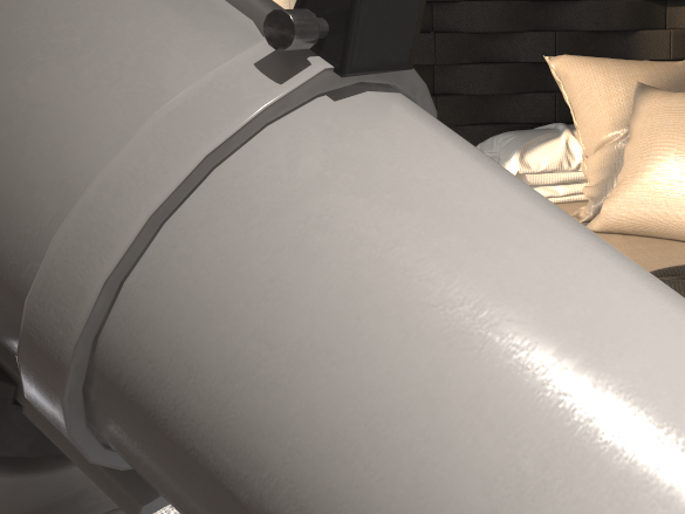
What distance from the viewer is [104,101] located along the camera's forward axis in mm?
198

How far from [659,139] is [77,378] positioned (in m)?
2.42

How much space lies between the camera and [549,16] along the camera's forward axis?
331 centimetres

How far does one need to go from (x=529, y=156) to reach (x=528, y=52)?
1.72 feet

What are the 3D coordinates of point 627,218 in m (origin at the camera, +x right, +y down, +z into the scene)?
(0.70, -0.10, 2.47)

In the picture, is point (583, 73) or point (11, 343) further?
point (583, 73)

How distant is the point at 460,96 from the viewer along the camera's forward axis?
131 inches

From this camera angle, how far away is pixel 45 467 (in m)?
0.28

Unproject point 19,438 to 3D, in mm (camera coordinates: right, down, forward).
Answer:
(-78, 44, 269)

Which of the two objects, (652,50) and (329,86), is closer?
(329,86)

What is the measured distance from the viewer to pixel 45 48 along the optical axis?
205 millimetres

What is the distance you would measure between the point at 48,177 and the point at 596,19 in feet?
10.8

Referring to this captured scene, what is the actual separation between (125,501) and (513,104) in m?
3.22

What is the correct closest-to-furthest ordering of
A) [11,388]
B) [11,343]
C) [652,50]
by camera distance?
[11,343] < [11,388] < [652,50]

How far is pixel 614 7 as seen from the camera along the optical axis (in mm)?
3273

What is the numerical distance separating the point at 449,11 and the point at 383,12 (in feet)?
10.5

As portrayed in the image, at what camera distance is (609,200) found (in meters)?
2.51

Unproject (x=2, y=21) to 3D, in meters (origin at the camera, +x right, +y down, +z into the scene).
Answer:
(-0.06, -0.05, 0.21)

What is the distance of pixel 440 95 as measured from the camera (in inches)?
131

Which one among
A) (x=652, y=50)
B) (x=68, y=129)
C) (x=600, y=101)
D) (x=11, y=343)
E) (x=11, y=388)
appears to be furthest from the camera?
(x=652, y=50)

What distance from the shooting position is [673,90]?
2.73m

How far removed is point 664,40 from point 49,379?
3.40 meters

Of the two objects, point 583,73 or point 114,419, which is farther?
point 583,73
